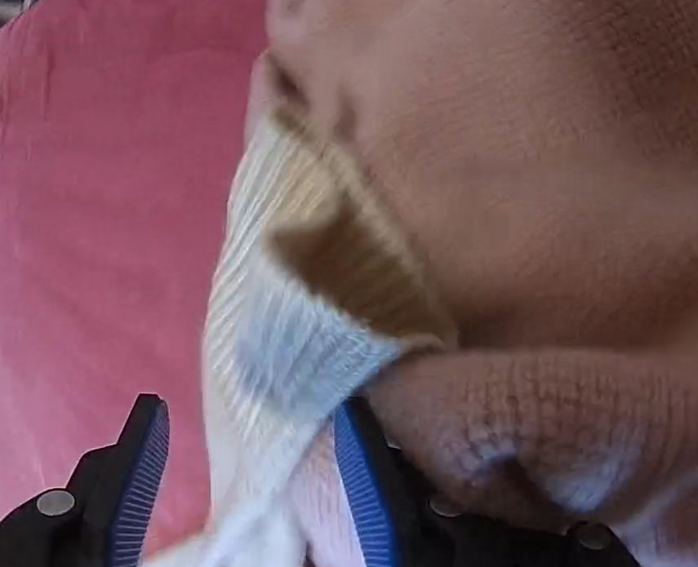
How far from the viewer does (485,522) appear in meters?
0.077

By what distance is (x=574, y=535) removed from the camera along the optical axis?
74 mm

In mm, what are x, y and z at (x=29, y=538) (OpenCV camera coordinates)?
(-47, 41, 59)

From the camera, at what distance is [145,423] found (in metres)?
0.101

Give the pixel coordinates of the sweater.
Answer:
(548, 112)

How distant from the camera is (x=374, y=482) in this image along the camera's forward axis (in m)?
0.089

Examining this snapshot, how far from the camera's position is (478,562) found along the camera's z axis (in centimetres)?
6.7

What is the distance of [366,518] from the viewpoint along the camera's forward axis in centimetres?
8.9

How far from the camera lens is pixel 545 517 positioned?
8.9cm

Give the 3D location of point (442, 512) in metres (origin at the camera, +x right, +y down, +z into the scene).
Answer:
(0.017, 0.039, 0.080)

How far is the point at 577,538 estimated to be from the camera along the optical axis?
0.073 metres
